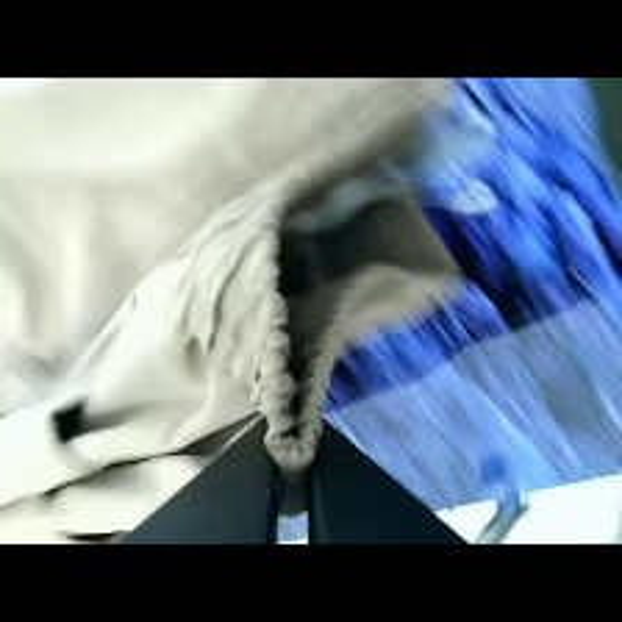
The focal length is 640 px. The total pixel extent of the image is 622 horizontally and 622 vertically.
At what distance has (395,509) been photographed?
11.2 centimetres

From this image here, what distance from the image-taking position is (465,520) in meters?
0.273

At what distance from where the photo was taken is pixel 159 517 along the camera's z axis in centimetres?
10.8

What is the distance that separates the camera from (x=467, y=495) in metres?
0.268

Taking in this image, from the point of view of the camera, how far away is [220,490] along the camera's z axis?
0.388 feet

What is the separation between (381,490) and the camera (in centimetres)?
12.0
